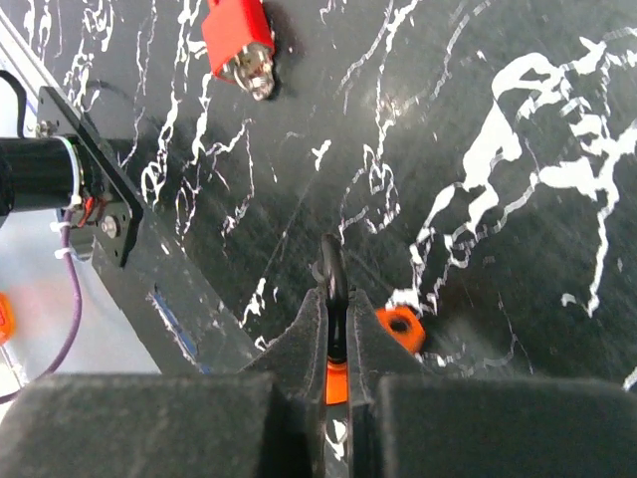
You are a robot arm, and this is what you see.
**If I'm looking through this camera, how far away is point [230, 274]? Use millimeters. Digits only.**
283

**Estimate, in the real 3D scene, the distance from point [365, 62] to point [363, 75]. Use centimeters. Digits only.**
0.5

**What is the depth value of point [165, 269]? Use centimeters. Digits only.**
34.3

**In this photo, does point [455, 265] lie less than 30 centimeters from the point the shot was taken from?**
Yep.

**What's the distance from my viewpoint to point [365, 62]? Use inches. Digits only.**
7.4

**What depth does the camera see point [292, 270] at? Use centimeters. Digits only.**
24.2

